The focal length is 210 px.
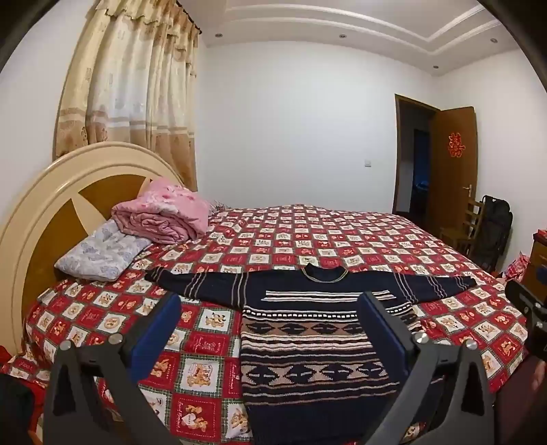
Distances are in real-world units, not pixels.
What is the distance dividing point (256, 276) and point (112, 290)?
50.6cm

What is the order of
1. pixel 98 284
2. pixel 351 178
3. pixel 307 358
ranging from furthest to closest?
pixel 351 178 > pixel 98 284 > pixel 307 358

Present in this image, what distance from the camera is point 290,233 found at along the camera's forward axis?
1107 mm

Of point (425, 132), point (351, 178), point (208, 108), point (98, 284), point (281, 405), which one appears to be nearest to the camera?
point (281, 405)

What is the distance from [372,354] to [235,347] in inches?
11.67

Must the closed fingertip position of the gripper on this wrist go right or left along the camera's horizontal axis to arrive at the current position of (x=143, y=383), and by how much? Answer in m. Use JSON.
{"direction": "left", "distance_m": 0.247}

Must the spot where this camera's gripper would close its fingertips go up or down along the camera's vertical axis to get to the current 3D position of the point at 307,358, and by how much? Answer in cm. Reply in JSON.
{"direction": "down", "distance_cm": 21.3}

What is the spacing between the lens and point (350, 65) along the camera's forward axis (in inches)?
72.55

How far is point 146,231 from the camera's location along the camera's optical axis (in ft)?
2.965

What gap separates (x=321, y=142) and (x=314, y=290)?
6.812 ft

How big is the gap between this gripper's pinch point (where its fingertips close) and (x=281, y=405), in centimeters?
29.0

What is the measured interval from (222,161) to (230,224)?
4.158 ft

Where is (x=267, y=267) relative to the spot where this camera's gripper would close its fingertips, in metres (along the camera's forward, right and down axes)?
(0.618, 0.002, 0.086)

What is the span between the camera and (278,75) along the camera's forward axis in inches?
75.89

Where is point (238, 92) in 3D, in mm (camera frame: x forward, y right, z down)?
(1986, -331, -1624)

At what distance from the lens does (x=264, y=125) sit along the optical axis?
2125mm

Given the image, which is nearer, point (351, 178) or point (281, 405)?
point (281, 405)

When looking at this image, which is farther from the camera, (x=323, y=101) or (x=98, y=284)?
(x=323, y=101)

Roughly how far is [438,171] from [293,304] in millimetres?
3111

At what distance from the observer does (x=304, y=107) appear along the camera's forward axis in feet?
6.777

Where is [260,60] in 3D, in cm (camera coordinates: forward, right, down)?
(185.3, -7.9, -206.8)

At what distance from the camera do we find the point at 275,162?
2.264 m

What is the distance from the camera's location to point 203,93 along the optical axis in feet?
6.464

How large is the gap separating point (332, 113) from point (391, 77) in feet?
3.738

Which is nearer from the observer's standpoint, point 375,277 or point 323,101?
point 375,277

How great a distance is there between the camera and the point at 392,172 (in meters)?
2.286

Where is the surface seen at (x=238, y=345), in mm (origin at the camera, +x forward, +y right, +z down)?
(407, -62, 241)
